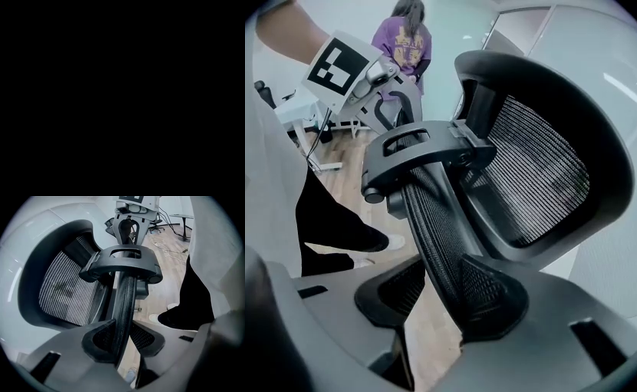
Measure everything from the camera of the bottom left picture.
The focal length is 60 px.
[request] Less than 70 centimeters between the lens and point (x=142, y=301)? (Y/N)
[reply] N.
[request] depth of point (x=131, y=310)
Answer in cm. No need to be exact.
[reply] 9 centimeters.
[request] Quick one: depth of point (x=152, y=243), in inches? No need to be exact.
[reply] 46 inches.
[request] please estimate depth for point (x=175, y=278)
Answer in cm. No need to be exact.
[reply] 71 centimeters.
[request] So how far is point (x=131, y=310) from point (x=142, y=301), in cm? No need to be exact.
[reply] 83 centimeters.
